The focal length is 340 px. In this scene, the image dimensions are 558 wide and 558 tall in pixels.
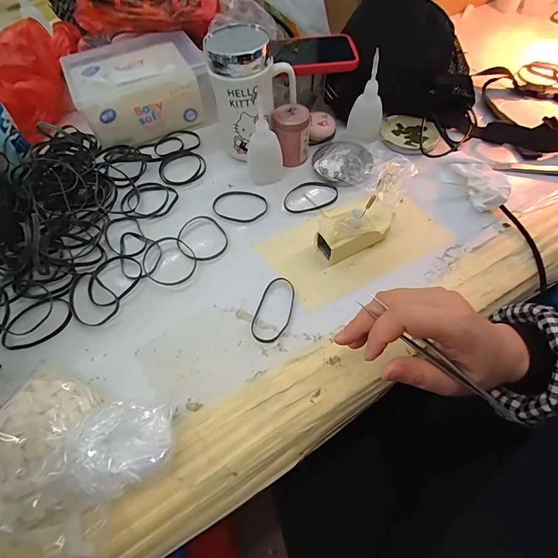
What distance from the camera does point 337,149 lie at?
0.471m

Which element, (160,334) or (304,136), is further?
(304,136)

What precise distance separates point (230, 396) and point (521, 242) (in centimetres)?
35.2

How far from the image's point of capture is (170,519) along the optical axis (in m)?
0.263

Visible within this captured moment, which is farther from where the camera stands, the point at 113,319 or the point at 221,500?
the point at 113,319

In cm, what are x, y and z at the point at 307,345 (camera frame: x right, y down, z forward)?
(2.8, 6.4, 33.3)

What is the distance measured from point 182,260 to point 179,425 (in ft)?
0.575

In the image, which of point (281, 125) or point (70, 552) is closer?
point (70, 552)

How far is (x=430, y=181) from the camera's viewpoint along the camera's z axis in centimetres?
43.9

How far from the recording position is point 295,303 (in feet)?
1.165

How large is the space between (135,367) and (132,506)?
0.114m

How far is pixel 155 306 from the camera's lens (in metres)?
0.360

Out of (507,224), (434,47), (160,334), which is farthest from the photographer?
(434,47)

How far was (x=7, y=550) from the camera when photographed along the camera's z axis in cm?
25.5

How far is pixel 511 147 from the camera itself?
45.9 centimetres

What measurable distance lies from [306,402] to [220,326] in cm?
11.2

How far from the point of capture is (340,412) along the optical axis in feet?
0.996

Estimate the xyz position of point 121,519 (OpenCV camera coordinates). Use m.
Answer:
(-0.119, 0.181, 0.260)

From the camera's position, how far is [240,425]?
0.290 meters

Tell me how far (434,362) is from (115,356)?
0.285 m

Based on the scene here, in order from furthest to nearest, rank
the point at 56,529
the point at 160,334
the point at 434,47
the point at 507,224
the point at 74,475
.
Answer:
the point at 434,47, the point at 507,224, the point at 160,334, the point at 56,529, the point at 74,475

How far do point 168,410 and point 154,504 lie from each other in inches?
2.75

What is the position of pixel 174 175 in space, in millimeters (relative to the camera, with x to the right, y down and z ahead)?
(-142, -141, 469)
